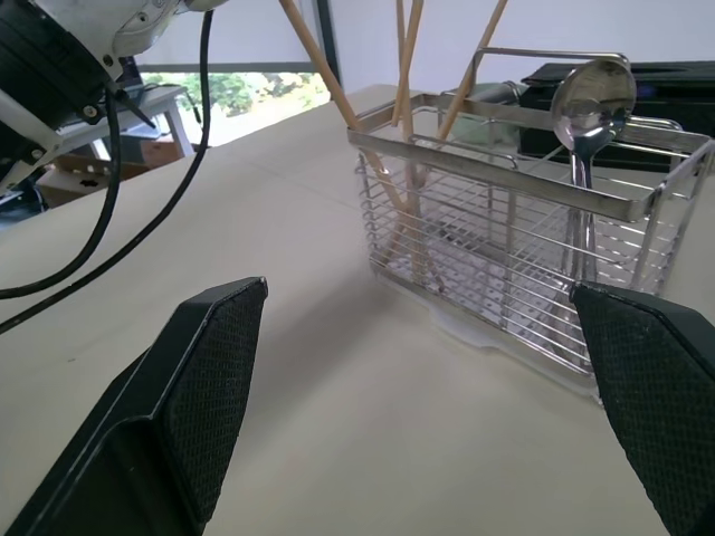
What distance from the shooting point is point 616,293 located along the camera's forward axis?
0.288 feet

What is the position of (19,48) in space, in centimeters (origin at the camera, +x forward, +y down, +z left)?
(20.2, -10.2, 15.3)

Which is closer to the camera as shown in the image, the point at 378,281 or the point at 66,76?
the point at 66,76

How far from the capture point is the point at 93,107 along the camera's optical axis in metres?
0.232

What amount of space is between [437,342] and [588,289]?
0.235m

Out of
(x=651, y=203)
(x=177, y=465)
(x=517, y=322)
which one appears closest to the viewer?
(x=177, y=465)

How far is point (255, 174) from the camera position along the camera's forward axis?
62.6 centimetres

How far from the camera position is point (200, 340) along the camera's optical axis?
0.068 m

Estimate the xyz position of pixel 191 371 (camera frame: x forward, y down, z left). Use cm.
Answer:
(6.4, 1.5, 2.3)

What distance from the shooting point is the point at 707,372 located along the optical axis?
62 millimetres

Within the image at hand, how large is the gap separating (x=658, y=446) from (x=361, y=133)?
26.8 cm

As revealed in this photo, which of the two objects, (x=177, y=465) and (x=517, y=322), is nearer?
(x=177, y=465)

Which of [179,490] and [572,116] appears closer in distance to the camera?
[179,490]

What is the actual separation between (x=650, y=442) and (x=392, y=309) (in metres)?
0.285

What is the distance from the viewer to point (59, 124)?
0.228 m

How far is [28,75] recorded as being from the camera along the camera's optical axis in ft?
0.682

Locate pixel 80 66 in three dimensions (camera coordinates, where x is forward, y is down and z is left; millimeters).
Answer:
(218, -101, 135)

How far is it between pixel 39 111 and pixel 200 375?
0.222 metres

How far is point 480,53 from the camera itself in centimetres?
31.8

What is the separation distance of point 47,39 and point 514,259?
0.872ft

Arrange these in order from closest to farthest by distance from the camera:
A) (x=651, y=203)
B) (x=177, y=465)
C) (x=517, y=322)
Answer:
(x=177, y=465) < (x=651, y=203) < (x=517, y=322)

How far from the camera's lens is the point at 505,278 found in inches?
10.94

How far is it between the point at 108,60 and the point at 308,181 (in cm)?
36.2
